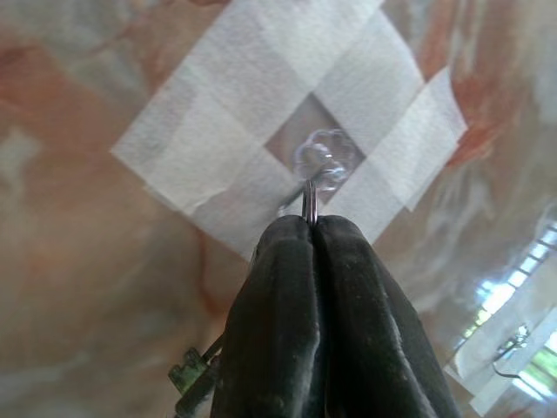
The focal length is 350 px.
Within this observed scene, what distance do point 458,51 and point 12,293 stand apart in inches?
6.78

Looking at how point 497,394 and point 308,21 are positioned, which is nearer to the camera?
point 308,21

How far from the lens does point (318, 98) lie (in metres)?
0.117

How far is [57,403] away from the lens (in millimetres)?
125

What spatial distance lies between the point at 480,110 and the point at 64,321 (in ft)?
0.592

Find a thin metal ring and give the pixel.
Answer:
(309, 200)

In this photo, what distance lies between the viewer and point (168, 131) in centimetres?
10.2

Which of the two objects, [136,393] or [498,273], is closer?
[136,393]

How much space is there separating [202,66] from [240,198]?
0.144 ft

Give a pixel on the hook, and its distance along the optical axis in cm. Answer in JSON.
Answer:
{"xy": [319, 161], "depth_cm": 12.7}

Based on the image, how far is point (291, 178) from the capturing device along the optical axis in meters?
0.125

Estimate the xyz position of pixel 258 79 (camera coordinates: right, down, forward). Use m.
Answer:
(-0.006, -0.038, 0.106)

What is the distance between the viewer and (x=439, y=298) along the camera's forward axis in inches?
8.05

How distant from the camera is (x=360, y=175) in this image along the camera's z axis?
0.452 ft

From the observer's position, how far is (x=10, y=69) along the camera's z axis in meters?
0.082

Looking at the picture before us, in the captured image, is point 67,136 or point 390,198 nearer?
point 67,136

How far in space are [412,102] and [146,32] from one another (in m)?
0.096

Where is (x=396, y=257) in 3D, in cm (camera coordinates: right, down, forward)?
(5.7, 2.4, 16.9)

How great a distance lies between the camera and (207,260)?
0.414 ft
